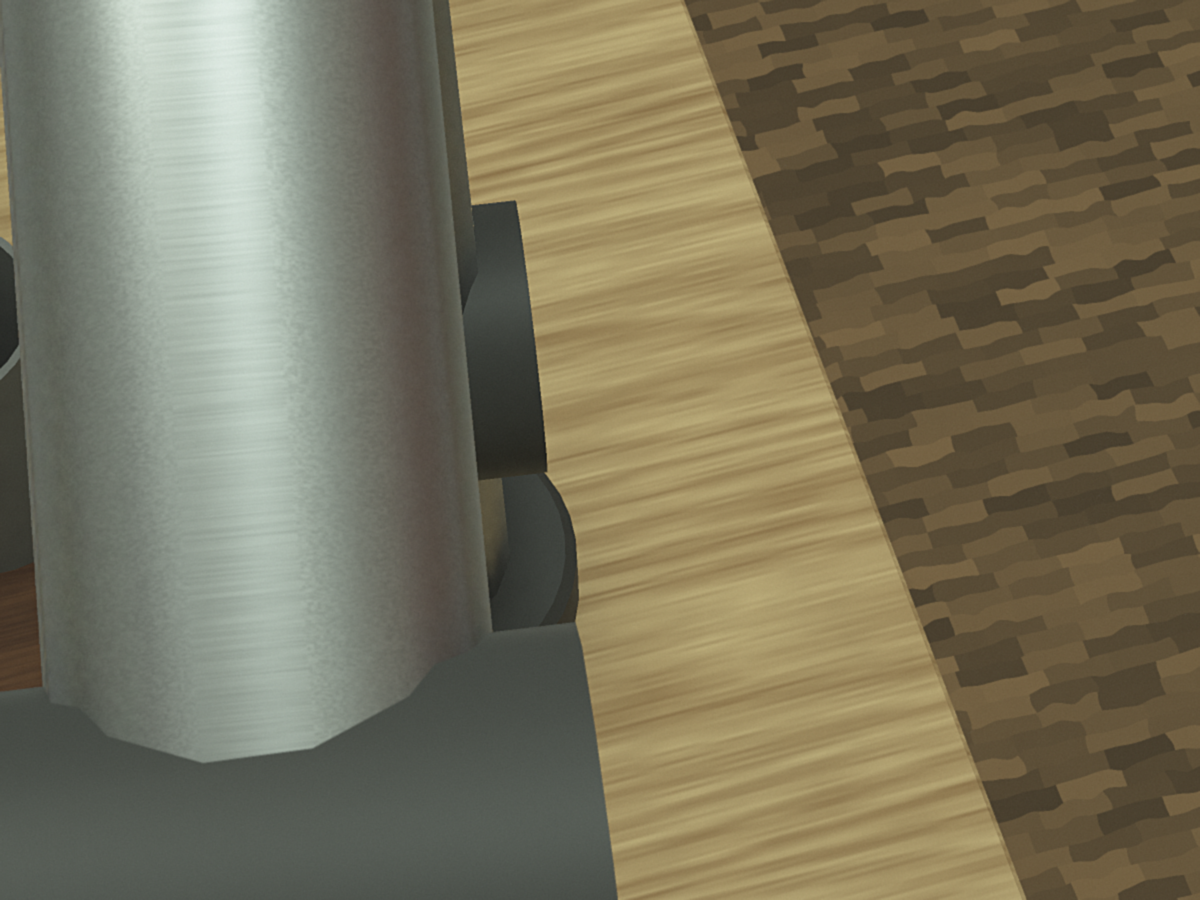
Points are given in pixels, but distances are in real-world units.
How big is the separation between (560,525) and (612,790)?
3.82 inches

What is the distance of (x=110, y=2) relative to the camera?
0.388 meters

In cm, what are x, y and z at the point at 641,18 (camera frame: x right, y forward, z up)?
(1.8, 113.7, 18.3)

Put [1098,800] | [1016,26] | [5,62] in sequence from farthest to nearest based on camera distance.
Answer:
[1016,26] → [1098,800] → [5,62]

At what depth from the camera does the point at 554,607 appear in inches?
37.48

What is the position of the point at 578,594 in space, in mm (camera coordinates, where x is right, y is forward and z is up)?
(-8, 984, -53)

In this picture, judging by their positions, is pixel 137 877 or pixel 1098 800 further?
pixel 1098 800

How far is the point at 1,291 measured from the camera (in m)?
0.976

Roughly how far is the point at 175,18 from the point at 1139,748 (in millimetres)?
1562

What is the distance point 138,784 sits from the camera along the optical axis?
36.5 centimetres

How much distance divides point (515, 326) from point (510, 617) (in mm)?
170

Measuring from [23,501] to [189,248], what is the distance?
614 millimetres

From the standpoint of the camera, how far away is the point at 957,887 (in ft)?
3.055

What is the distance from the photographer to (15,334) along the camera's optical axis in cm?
100.1

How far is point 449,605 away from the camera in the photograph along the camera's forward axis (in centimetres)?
38.8

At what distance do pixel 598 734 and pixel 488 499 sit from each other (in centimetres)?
11.3

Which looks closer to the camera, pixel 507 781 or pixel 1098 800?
pixel 507 781

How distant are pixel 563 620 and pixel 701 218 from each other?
8.08 inches

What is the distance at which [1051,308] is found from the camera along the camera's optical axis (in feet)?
6.732

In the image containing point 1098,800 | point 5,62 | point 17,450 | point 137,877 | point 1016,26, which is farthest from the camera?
point 1016,26

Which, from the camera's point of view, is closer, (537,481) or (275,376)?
(275,376)

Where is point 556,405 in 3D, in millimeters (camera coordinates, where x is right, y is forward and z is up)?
(-17, 1037, 17)

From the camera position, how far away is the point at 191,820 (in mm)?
362
